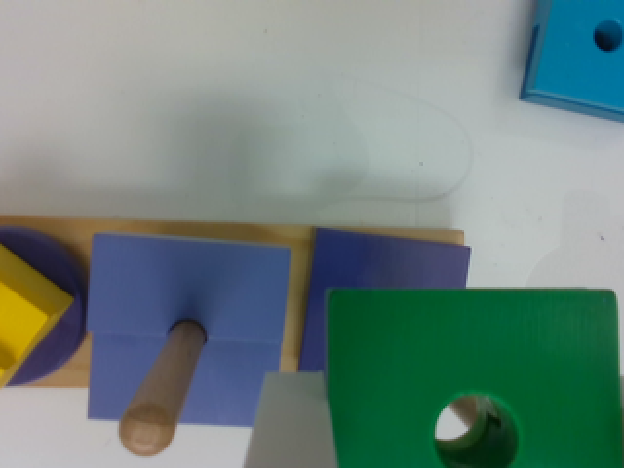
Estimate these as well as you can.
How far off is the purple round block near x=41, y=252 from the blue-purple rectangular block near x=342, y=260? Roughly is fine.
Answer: 14 centimetres
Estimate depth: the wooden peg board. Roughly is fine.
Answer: 30 centimetres
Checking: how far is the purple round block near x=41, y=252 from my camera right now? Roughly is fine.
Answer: 28 centimetres
